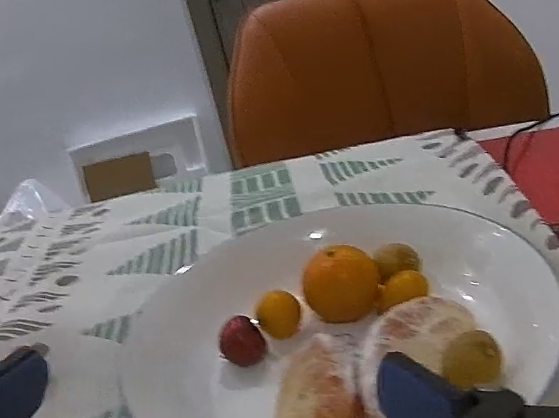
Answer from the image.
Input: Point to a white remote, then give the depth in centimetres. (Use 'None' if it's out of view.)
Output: None
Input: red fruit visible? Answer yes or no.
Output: yes
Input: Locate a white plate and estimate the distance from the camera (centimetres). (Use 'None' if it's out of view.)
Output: <518, 256>, 22.9 cm
